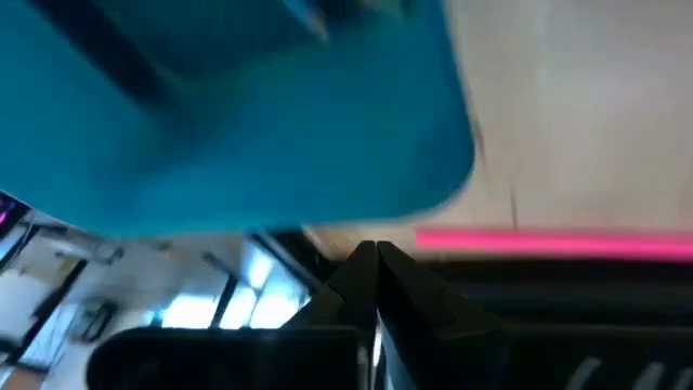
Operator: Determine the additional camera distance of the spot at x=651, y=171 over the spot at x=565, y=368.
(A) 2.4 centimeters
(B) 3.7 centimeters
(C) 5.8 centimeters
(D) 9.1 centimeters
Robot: (D)
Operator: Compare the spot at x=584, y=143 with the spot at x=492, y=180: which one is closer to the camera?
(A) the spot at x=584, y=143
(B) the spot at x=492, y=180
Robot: (A)
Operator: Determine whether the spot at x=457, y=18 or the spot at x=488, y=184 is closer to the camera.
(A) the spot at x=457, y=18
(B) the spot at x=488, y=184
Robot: (A)
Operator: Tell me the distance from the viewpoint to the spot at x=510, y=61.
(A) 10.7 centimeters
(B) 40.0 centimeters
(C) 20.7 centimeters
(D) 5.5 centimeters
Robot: (A)
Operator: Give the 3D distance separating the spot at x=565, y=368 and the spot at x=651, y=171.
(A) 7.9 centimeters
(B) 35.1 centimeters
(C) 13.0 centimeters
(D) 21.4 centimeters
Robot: (C)
